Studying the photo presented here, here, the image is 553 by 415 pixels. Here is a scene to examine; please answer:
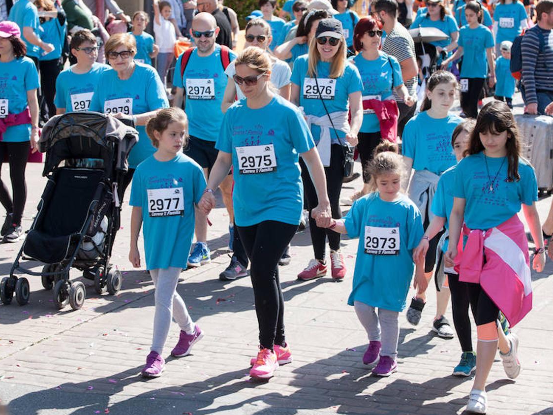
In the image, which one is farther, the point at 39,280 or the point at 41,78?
the point at 41,78

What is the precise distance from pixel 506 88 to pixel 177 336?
16043 mm

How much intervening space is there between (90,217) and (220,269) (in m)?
1.98

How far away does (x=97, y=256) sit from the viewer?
1212cm

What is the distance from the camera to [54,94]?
2336 cm

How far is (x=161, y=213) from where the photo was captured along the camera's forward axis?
958 cm

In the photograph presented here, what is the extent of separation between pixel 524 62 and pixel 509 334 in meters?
8.58

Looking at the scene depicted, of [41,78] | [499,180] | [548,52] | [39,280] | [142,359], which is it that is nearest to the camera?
[499,180]

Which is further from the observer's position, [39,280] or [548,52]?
[548,52]

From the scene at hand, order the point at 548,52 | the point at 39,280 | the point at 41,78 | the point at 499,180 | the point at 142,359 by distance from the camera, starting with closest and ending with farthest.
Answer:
the point at 499,180, the point at 142,359, the point at 39,280, the point at 548,52, the point at 41,78

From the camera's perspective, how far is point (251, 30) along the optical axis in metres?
14.7

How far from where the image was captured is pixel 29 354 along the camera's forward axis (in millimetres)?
9901

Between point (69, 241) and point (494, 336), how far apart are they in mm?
4203

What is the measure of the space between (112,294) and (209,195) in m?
3.08

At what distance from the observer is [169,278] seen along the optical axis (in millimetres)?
9458

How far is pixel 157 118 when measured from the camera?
9.70 meters

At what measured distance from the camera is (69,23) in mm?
24657

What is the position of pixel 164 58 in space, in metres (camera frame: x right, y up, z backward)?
(-1.84, 2.45, -28.16)

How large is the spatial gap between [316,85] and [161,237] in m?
3.57

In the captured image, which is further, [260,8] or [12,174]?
[260,8]

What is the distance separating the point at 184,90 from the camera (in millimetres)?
14110

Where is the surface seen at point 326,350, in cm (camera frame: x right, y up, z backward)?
(30, -85, -1016)

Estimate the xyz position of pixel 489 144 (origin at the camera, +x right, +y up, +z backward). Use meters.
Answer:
(1.02, 0.30, -8.21)
